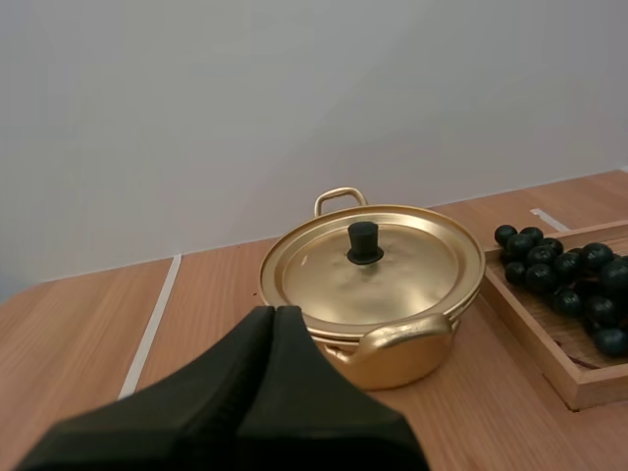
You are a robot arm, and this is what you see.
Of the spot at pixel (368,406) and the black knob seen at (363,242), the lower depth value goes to the spot at pixel (368,406).
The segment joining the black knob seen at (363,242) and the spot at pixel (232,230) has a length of 26.3 cm.
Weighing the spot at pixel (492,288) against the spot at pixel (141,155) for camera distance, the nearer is the spot at pixel (492,288).
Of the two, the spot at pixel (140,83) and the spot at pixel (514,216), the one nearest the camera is the spot at pixel (140,83).
